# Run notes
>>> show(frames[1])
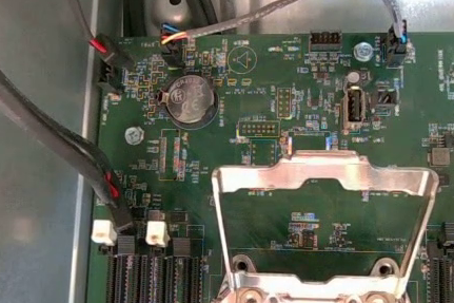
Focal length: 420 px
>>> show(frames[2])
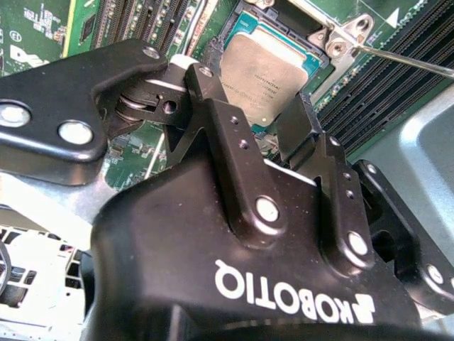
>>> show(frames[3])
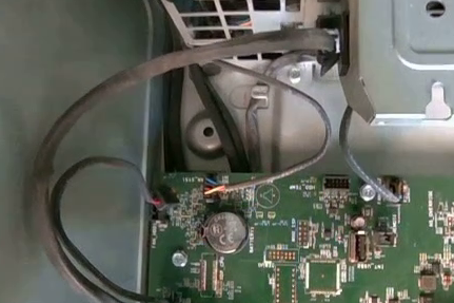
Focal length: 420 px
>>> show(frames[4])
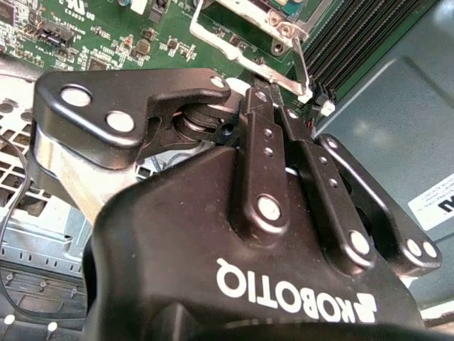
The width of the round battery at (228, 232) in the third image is 2.2cm.
